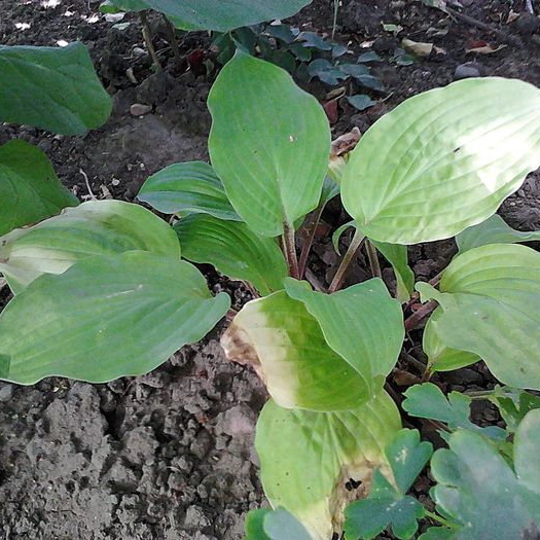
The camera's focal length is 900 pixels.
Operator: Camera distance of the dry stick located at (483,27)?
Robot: 39.0 in
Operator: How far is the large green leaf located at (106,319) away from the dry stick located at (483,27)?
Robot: 24.4 in
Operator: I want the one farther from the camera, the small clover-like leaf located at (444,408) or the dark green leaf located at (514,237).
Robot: the dark green leaf
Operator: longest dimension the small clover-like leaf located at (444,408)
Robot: 2.4 in
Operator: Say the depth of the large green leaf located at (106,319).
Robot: 21.8 in
